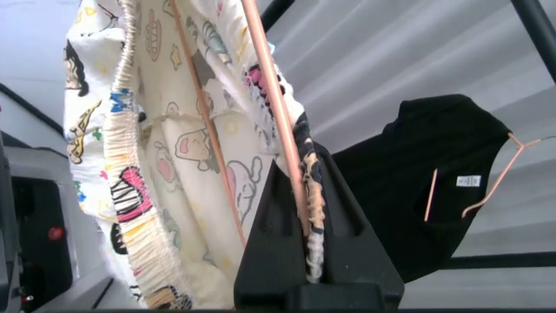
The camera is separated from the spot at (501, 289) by 948 mm.
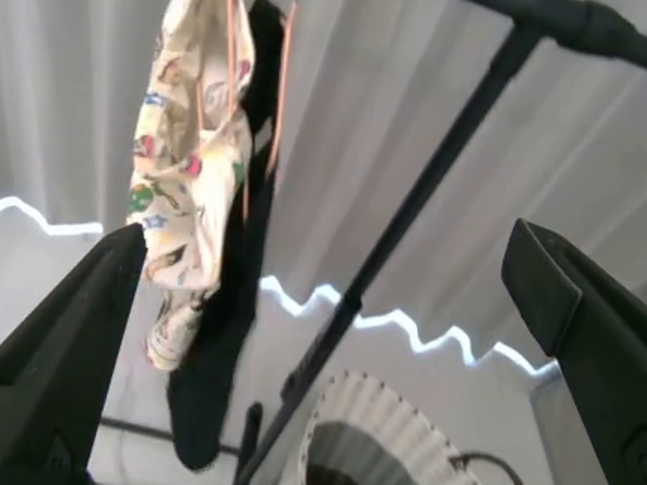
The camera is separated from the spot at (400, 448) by 962 mm.
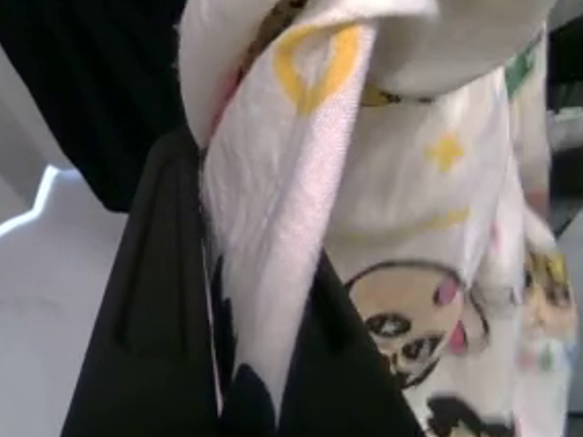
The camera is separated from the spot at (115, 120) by 755 mm.
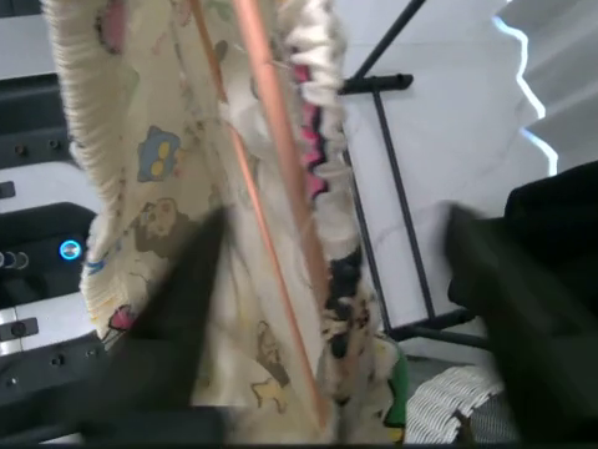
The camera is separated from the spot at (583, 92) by 1163 mm.
